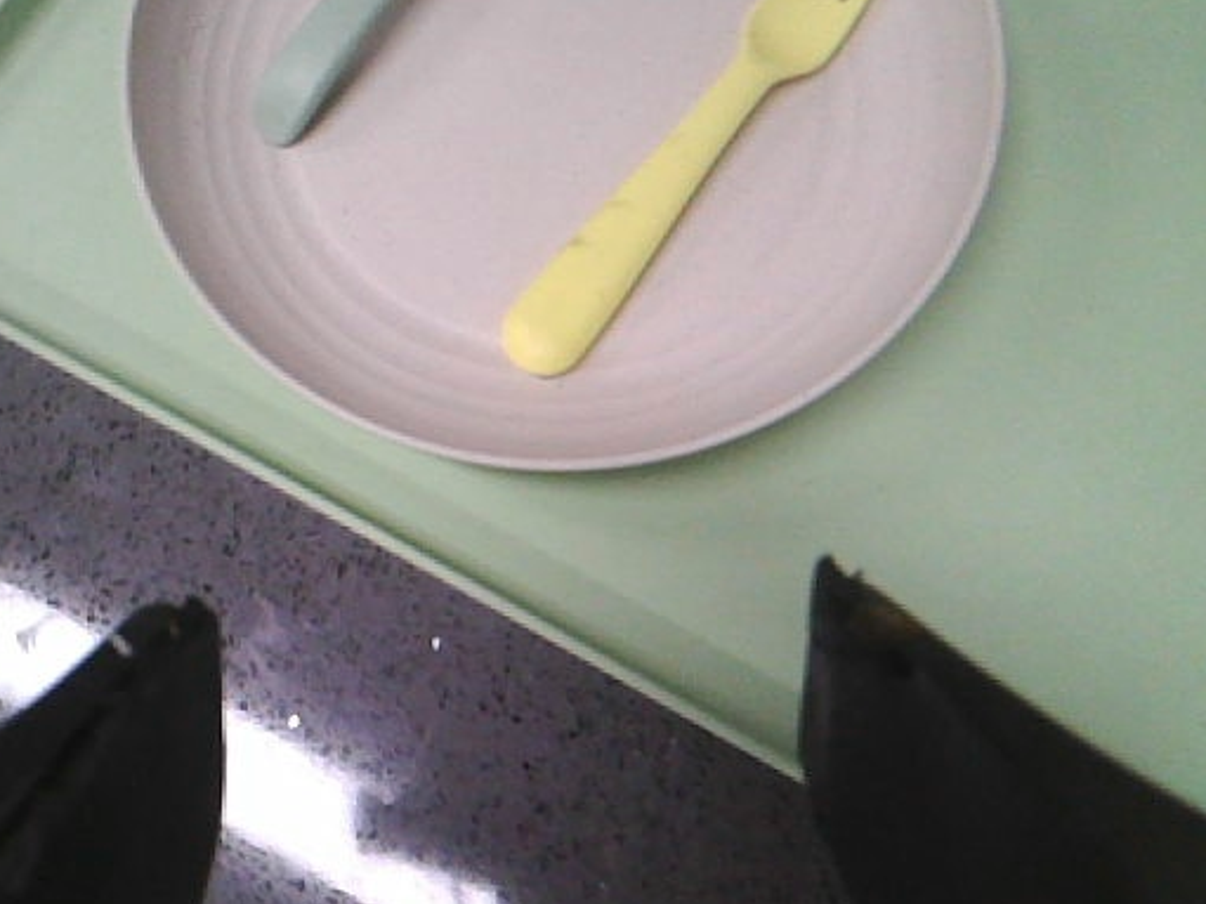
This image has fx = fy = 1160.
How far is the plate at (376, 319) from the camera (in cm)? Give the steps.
Physical size ~ 21.4 cm
Edge pixels: (138, 146), (994, 146)
Apparent size = 994 - 138 = 856 px
Distance = focal length * physical size / apparent size = 1160 * 21.4 / 856 = 29.0 cm
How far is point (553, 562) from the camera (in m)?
0.290
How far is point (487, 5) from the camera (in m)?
0.333
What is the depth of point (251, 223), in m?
0.309
